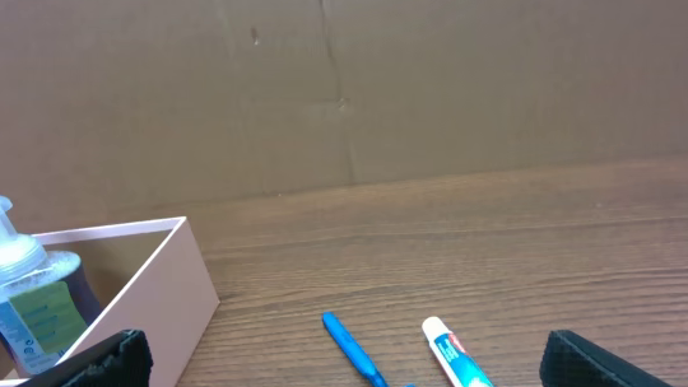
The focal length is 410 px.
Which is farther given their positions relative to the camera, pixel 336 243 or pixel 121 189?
pixel 121 189

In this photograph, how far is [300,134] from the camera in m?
0.620

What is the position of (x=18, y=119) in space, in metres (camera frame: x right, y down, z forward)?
(-0.529, -0.121, 0.663)

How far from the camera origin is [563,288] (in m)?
0.363

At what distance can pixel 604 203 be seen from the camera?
47.9 centimetres

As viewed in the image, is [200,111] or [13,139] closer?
[200,111]

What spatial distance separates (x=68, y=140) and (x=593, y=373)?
30.91 inches

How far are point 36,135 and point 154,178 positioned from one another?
0.206 metres

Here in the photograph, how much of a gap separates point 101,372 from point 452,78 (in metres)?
0.553

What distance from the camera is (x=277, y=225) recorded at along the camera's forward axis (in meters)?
0.565

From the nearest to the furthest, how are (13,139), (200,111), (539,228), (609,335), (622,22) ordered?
(609,335) → (539,228) → (622,22) → (200,111) → (13,139)

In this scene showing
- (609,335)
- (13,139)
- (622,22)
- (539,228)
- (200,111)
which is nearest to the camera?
(609,335)

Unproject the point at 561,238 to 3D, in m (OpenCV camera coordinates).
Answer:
(0.226, 0.047, 0.429)

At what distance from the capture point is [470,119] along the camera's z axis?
58.0 centimetres

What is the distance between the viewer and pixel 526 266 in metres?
0.398

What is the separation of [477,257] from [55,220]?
28.35 inches

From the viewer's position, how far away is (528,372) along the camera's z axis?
0.956 ft

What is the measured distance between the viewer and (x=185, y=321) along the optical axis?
35.6 centimetres

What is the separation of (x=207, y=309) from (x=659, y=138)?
0.615 meters

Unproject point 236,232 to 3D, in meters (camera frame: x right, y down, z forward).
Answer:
(-0.149, 0.054, 0.570)

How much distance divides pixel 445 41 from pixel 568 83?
17.2cm

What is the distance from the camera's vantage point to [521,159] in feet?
1.957

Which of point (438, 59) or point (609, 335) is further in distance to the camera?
point (438, 59)
